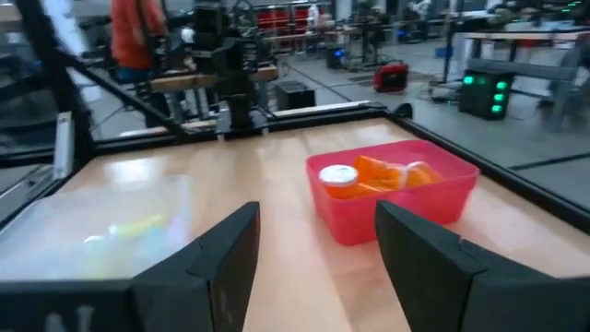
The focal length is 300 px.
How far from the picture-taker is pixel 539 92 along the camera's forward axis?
11.490 ft

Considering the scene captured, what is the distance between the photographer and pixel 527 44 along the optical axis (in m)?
3.48

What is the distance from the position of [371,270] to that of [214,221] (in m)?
0.22

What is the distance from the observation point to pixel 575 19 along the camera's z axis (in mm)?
2821

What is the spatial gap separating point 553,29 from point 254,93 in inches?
141.30

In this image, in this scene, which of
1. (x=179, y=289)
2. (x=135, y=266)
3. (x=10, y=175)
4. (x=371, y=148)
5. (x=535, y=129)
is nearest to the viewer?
(x=179, y=289)

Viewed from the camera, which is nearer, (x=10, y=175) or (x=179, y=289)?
(x=179, y=289)

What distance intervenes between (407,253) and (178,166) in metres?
0.58

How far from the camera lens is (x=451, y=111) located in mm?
3867

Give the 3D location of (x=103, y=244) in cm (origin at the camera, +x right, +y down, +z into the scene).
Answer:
(-22.7, 9.2, 35.0)

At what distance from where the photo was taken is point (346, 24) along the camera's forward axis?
4921mm

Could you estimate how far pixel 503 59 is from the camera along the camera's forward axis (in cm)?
378.4

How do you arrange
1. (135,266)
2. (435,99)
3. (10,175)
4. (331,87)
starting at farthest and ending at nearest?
1. (331,87)
2. (435,99)
3. (10,175)
4. (135,266)

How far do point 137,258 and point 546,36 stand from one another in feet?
13.08

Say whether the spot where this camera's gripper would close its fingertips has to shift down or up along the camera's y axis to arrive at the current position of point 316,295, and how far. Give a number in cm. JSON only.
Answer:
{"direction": "down", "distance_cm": 10.6}

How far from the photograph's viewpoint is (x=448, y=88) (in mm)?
4377

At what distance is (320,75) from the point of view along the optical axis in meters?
5.17

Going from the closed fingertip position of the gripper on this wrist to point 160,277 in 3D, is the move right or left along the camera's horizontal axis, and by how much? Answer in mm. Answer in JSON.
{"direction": "left", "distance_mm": 37}

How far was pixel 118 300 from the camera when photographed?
0.04 metres

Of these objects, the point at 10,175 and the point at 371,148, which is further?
the point at 10,175

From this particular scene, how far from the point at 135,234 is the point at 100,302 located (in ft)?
1.26

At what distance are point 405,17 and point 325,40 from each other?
4.487 ft

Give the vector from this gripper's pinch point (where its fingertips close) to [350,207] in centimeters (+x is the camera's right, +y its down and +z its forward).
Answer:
(4.8, 2.5, 21.0)

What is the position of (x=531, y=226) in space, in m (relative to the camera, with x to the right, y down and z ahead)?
(0.281, 0.071, 0.353)

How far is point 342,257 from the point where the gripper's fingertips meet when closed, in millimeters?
241

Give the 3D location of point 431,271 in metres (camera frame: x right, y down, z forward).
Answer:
(0.033, 0.026, 0.073)

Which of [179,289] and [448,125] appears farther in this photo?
[448,125]
